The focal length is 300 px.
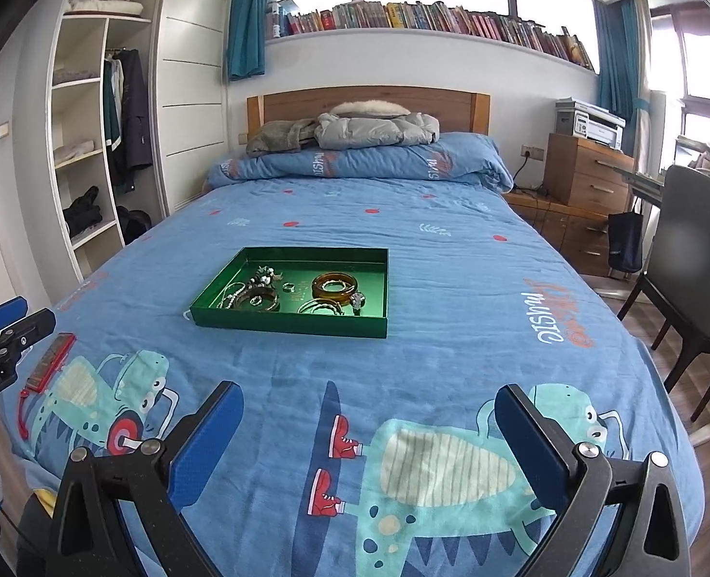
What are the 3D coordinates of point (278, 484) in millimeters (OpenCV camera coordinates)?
(-73, 180, 226)

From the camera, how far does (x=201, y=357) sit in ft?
1.202

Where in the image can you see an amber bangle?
[336,286]

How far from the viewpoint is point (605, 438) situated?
0.678 feet

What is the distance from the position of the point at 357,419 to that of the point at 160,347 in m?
0.317

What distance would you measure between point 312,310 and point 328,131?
1151 millimetres

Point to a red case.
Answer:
(51, 356)

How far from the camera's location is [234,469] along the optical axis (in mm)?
237

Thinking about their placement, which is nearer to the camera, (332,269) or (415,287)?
(415,287)

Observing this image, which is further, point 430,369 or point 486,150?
point 486,150

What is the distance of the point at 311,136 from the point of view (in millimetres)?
1344

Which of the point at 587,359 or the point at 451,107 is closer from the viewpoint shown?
the point at 587,359

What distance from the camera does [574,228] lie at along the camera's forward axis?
1394mm

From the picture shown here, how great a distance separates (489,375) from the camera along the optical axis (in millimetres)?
326

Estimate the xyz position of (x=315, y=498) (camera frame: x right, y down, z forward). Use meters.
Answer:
(-0.038, 0.186, 0.217)

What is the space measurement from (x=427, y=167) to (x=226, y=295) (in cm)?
113.8

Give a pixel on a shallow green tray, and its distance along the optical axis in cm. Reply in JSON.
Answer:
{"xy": [290, 326], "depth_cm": 39.8}

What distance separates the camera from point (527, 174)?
1667 millimetres

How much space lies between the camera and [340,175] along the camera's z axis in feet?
4.417

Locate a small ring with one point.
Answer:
(288,286)

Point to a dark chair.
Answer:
(691, 277)

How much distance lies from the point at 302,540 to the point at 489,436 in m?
0.208

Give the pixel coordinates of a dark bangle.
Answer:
(256, 301)
